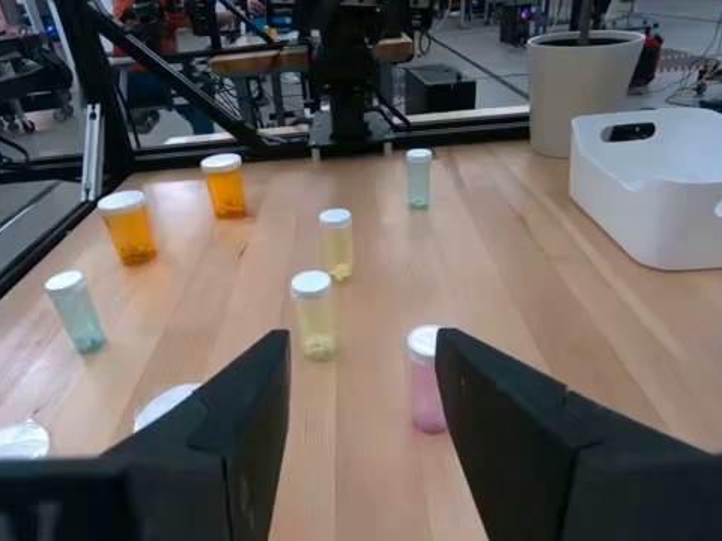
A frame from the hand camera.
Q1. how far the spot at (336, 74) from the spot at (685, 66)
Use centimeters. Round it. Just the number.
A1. 283

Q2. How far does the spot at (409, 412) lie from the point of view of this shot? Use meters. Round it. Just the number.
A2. 0.30

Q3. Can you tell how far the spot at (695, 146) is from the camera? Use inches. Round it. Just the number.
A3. 20

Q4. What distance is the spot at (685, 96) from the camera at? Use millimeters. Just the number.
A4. 2446

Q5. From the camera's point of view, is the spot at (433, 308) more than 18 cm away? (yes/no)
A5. Yes.

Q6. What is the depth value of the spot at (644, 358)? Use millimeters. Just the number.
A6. 330

